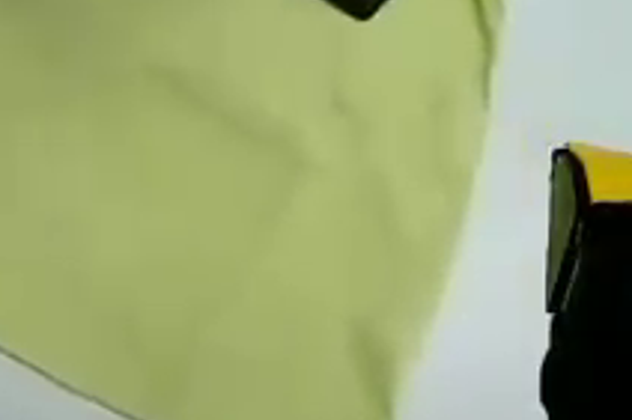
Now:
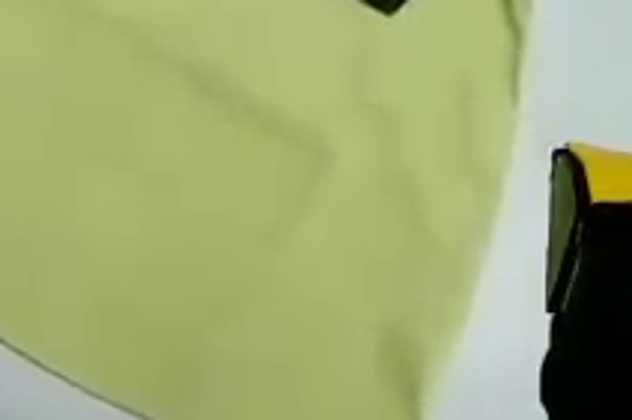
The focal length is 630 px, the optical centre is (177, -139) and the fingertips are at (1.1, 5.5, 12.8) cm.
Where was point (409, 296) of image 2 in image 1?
[381, 295]
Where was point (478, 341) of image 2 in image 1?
[449, 338]
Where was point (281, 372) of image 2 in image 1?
[258, 369]
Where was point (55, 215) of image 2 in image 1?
[40, 217]
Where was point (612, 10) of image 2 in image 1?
[585, 17]
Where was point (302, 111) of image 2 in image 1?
[280, 116]
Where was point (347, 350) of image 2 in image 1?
[323, 349]
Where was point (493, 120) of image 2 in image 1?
[465, 123]
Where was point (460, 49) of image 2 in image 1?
[434, 54]
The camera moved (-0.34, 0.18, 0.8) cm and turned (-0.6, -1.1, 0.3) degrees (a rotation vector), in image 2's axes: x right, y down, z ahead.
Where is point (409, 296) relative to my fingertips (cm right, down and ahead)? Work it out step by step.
In image 1: (381, 295)
Lens distortion: too large to triangulate
Depth ≈ 17.0 cm
Right of the camera ≈ 8.1 cm
Down from the camera ≈ 15.2 cm
From the fingertips = (right, down, depth) - fingertips = (8.1, 15.2, 17.0) - (1.1, 5.5, 12.8) = (7.0, 9.7, 4.2) cm
If I closed now, would that point be between the fingertips? no
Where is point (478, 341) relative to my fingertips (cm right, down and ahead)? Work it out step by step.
In image 1: (449, 338)
Lens distortion: too large to triangulate
Depth ≈ 15.2 cm
Right of the camera ≈ 10.4 cm
Down from the camera ≈ 16.7 cm
From the fingertips = (right, down, depth) - fingertips = (10.4, 16.7, 15.2) - (1.1, 5.5, 12.8) = (9.3, 11.2, 2.4) cm
If I closed now, would that point be between the fingertips? no
